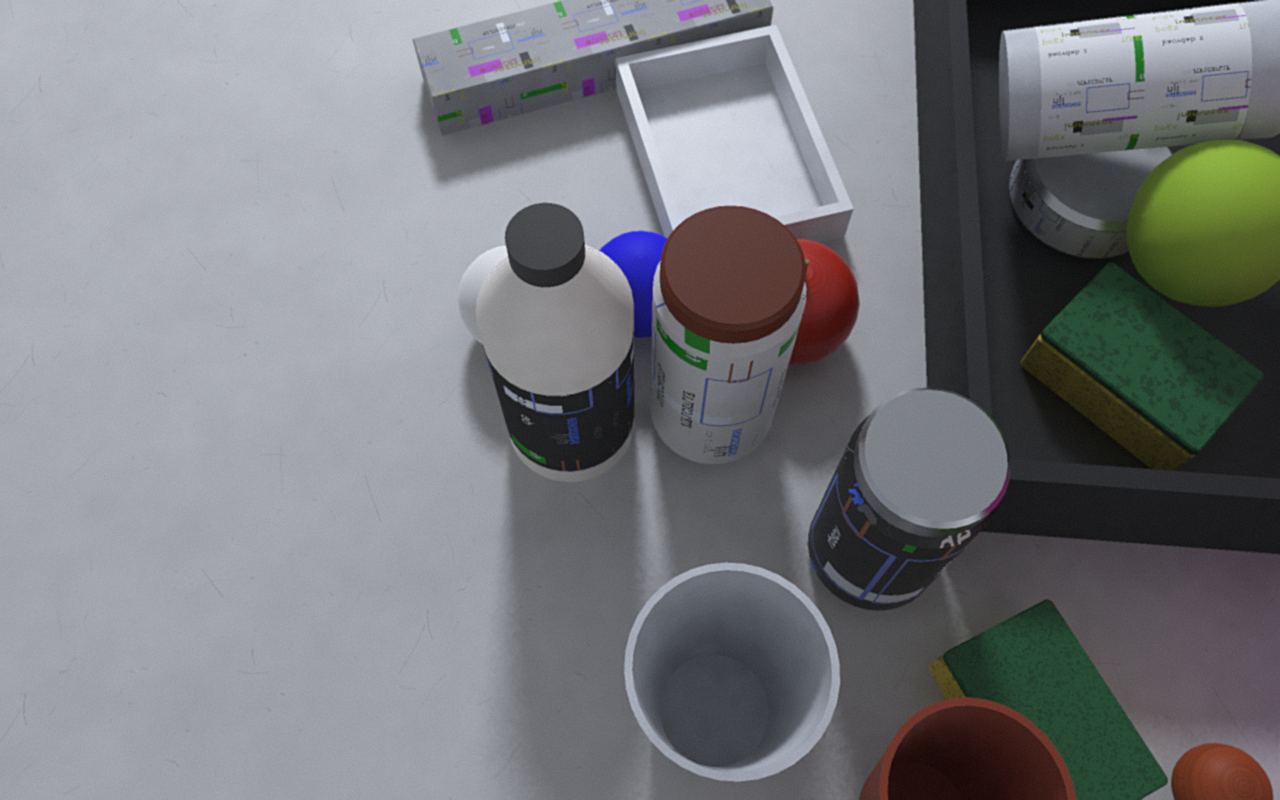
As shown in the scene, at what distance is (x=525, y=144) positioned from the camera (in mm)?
642

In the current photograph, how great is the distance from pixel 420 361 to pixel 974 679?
323 millimetres

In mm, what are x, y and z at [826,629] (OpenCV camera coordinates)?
(72, 88, 411)

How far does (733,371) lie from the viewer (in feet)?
1.483

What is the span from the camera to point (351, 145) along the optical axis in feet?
2.106

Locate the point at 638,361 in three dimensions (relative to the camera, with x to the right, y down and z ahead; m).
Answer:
(-0.001, -0.021, 0.582)

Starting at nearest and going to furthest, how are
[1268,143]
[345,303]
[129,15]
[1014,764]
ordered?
[1014,764]
[345,303]
[1268,143]
[129,15]

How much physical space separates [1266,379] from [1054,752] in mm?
288

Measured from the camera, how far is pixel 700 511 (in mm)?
547

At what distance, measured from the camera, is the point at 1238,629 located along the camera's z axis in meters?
0.522

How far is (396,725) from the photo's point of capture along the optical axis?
1.650 ft

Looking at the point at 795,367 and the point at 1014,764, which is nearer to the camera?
the point at 1014,764

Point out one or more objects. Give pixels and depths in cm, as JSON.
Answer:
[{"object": "tray", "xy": [731, 134], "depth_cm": 64.2}, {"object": "sponge", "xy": [1141, 370], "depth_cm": 53.4}]

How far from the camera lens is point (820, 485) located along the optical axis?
553mm

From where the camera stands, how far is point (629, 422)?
21.08 inches

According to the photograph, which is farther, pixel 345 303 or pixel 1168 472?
pixel 345 303

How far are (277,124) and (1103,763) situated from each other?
22.15 inches

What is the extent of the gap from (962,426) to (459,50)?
377 millimetres
